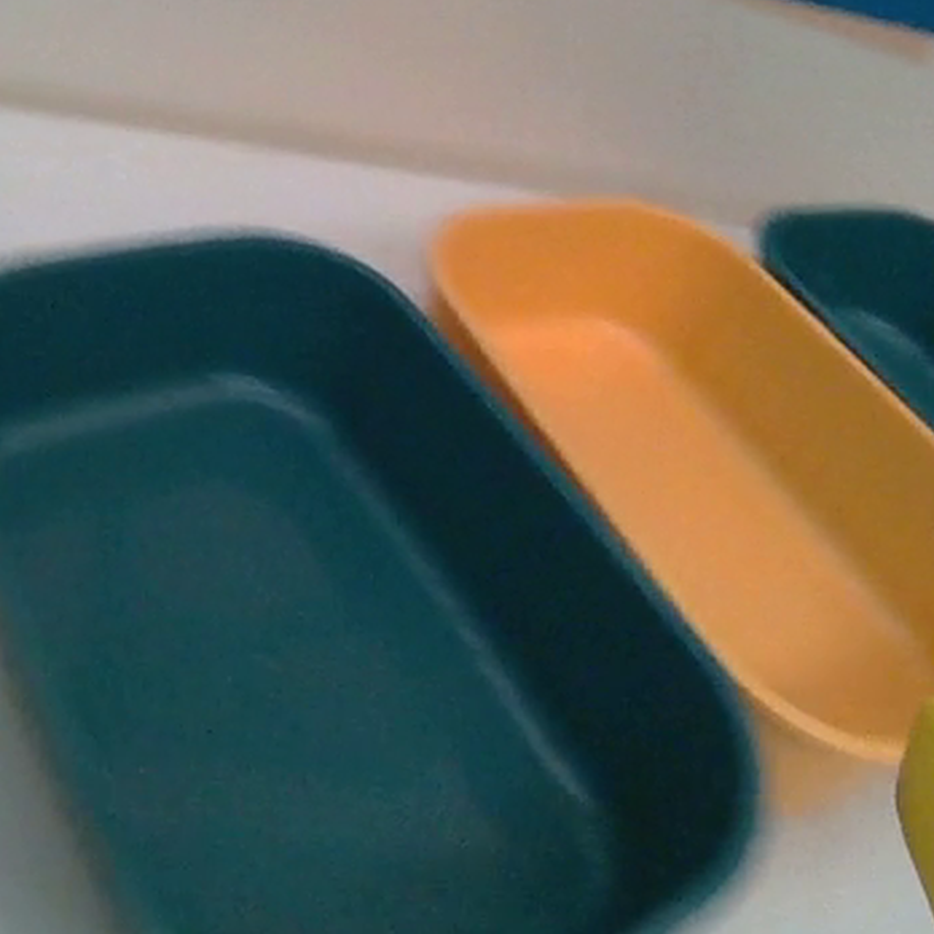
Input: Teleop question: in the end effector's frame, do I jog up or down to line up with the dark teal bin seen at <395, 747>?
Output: down
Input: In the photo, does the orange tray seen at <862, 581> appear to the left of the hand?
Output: No.
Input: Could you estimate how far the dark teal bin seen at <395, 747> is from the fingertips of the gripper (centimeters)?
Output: 22.4
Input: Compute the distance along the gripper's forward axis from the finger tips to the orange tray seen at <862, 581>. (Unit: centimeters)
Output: 26.2
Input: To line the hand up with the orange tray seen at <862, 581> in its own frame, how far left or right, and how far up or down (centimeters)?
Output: 19.4 right / 18.0 down
